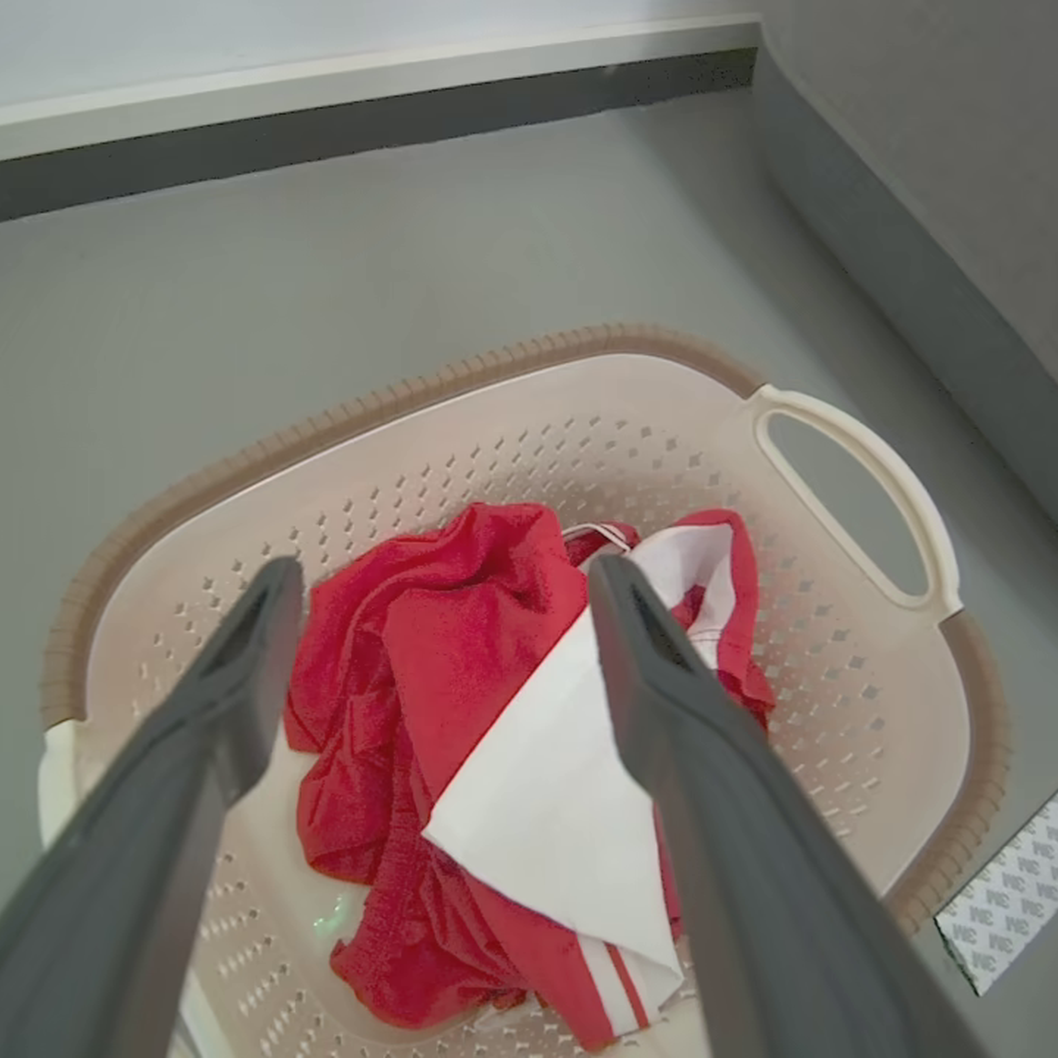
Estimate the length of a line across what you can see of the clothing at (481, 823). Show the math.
True span ~ 19.1 cm
Edges: (450, 524), (500, 1004)
Span in the image = sqrt((500 - 450)**2 + (1004 - 524)**2) = 483 px
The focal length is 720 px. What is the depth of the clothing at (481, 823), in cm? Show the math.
Depth = focal length * true span / span in the image = 720 * 19.1 / 483 = 28.5 cm
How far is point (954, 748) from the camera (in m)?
0.24
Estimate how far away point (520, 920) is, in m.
0.25
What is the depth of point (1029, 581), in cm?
44.4
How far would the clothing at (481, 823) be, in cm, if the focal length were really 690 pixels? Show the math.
Depth = focal length * true span / span in the image = 690 * 19.1 / 483 = 27.3 cm
